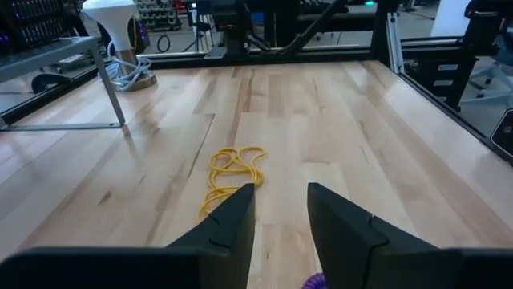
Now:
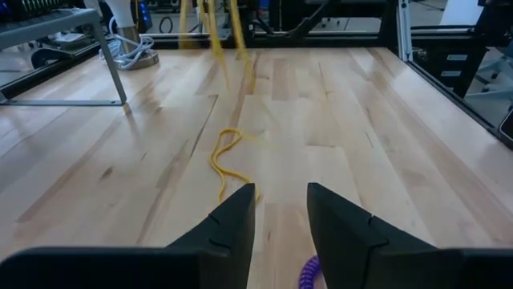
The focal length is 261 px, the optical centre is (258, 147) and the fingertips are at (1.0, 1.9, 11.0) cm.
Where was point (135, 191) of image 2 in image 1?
[135, 215]
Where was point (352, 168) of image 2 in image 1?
[348, 184]
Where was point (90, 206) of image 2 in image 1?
[90, 231]
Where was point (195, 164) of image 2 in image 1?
[193, 185]
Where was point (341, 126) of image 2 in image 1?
[337, 141]
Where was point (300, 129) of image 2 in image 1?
[296, 146]
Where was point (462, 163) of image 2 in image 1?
[455, 175]
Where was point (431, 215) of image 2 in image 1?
[428, 230]
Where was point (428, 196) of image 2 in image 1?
[424, 210]
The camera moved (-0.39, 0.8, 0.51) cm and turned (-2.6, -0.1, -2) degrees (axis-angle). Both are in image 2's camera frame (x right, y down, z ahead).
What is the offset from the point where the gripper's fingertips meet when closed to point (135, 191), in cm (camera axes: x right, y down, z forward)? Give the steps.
Same point in image 1: (135, 215)
Lens distortion: small
Corrected for the turn = (135, 215) rotated by (2.6, 0.1, 2) degrees = (135, 198)
Disparity in y = 198 - 191 = 7 px, too small to triangulate
Depth ≈ 25.4 cm
Right of the camera = (x - centre x) × depth / focal length = (135 - 258) × 25.4 / 261 = -12.0 cm
Down from the camera = (y - centre y) × depth / focal length = (191 - 147) × 25.4 / 261 = 4.3 cm
Offset = (right, down, depth) - fingertips = (-12.0, 4.3, 25.4) - (1.0, 1.9, 11.0) = (-13.0, 2.4, 14.4) cm
Between the fingers? no
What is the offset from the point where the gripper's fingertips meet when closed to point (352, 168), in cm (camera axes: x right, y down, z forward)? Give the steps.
Same point in image 1: (348, 184)
Lens distortion: small
Corrected for the turn = (348, 184) rotated by (2.6, 0.1, 2) degrees = (347, 175)
Disparity in y = 175 - 168 = 7 px, too small to triangulate
Depth ≈ 27.3 cm
Right of the camera = (x - centre x) × depth / focal length = (352 - 258) × 27.3 / 261 = 9.8 cm
Down from the camera = (y - centre y) × depth / focal length = (168 - 147) × 27.3 / 261 = 2.2 cm
Offset = (right, down, depth) - fingertips = (9.8, 2.2, 27.3) - (1.0, 1.9, 11.0) = (8.8, 0.3, 16.3) cm
Between the fingers? no
